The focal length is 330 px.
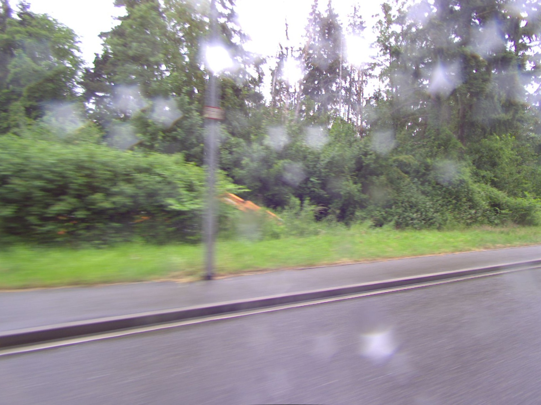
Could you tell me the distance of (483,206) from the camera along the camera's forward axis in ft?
64.9

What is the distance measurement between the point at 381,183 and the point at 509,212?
29.5ft

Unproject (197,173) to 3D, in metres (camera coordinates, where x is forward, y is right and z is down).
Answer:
(10.60, -2.28, -0.86)

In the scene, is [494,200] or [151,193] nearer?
[151,193]

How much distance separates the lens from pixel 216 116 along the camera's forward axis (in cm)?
566

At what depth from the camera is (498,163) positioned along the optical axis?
74.1 ft

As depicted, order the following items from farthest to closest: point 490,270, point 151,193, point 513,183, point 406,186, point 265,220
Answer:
point 513,183
point 406,186
point 265,220
point 151,193
point 490,270

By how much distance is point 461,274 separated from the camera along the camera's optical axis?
23.6 feet

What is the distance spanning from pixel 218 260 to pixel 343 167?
12186 millimetres

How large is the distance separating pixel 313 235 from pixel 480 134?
25.7 meters

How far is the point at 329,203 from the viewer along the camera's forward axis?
667 inches

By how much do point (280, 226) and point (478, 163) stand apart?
18.1 metres

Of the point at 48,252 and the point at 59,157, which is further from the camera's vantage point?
the point at 59,157

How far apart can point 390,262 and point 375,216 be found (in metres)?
9.68

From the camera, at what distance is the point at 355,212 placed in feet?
55.8

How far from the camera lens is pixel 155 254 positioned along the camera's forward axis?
6922mm

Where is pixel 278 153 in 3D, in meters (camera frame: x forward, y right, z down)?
(17.90, 0.45, -2.55)

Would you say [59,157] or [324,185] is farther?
[324,185]

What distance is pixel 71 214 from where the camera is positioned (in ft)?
29.0

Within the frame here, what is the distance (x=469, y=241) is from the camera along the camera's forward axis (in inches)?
409

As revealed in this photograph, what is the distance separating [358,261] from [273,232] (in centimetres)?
412

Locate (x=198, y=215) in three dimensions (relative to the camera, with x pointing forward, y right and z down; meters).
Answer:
(10.12, -2.12, 0.37)

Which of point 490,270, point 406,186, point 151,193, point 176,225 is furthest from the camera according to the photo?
point 406,186
